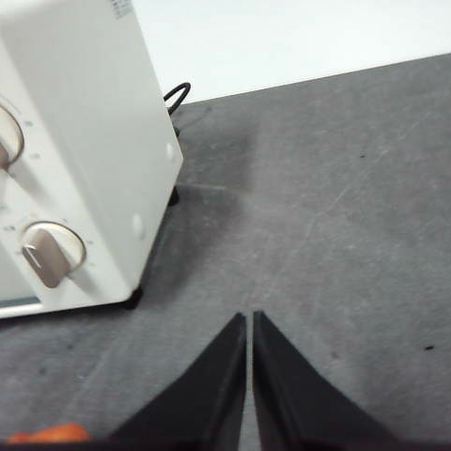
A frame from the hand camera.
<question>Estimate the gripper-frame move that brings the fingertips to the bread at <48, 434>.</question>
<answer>11.0 cm left, 12.0 cm down and 7.2 cm forward.</answer>
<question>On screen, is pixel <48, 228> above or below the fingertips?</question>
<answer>Above.</answer>
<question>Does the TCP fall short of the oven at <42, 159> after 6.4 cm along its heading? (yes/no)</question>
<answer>Yes.</answer>
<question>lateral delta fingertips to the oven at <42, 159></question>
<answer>10.7 cm left.</answer>
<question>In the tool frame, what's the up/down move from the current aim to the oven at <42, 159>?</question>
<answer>2.4 cm up.</answer>
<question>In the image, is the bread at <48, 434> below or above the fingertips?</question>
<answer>Below.</answer>
